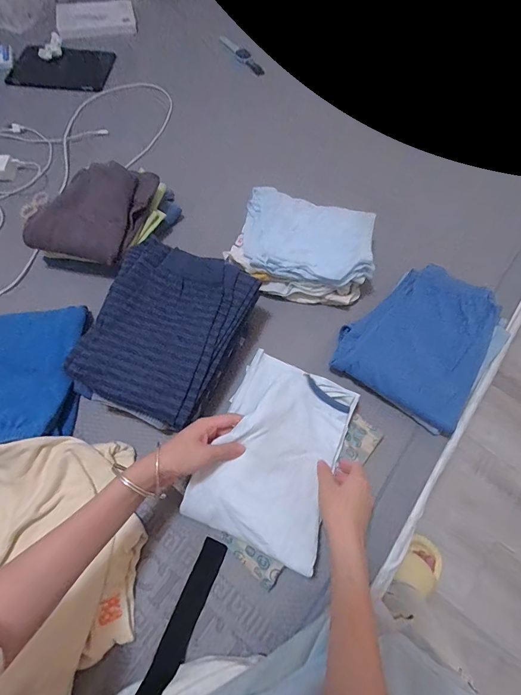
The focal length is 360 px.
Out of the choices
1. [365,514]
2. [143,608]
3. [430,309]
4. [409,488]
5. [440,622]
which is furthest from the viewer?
[440,622]

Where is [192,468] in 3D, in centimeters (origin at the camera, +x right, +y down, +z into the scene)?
(-7.9, 14.0, 41.4)

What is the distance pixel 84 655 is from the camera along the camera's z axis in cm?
40.4

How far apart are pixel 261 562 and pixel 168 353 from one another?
0.299 meters

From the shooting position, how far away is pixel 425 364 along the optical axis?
22.14 inches

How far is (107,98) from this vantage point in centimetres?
89.4

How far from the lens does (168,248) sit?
0.580 m

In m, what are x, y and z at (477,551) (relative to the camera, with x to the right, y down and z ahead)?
(0.552, 0.519, 0.904)

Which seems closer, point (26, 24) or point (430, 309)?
point (430, 309)

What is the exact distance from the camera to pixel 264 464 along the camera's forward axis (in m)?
0.454

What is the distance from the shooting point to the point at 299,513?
1.502ft

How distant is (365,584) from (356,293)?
467mm

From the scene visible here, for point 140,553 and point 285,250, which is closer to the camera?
point 140,553

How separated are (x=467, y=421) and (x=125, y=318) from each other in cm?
54.9

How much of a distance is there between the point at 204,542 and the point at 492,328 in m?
0.561

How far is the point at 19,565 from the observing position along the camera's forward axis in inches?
12.06

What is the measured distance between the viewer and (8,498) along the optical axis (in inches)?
18.85

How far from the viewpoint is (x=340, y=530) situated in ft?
1.187

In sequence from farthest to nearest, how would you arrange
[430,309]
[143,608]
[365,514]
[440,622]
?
[440,622] > [430,309] > [143,608] > [365,514]

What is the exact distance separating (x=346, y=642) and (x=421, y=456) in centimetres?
30.3

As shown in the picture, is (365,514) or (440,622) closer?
(365,514)

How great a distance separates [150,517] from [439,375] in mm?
475

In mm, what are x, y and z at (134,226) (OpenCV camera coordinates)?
(-232, -222, 653)
